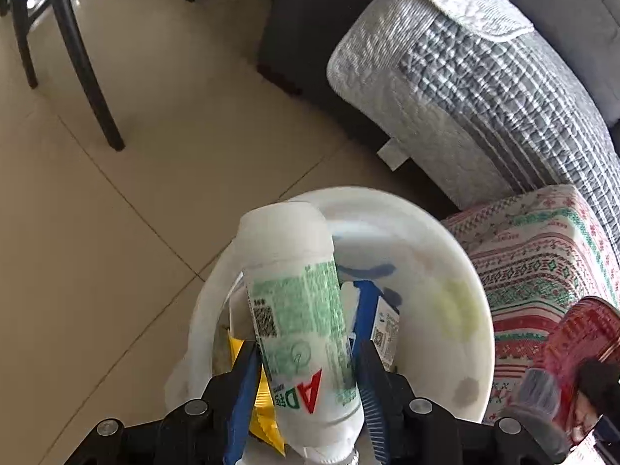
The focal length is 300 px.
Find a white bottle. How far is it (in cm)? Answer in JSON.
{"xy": [284, 242], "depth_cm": 10.8}
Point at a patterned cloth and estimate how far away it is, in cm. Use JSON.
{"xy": [540, 251], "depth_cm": 25.9}
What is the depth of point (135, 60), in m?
0.479
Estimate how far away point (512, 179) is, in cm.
37.7
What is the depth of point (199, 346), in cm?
11.9
